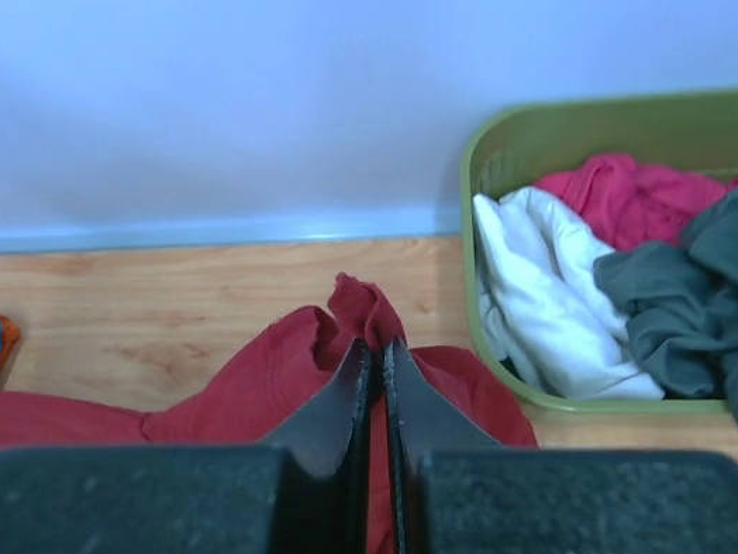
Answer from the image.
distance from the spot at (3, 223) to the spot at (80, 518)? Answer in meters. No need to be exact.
Looks like 0.81 meters.

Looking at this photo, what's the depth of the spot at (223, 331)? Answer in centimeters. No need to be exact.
That's 62 centimeters.

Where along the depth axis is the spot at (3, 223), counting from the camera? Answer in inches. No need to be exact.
Approximately 28 inches.

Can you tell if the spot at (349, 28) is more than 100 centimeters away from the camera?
No.

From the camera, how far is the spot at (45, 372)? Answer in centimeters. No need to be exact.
63 centimeters from the camera.

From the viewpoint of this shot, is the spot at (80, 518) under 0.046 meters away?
Yes.

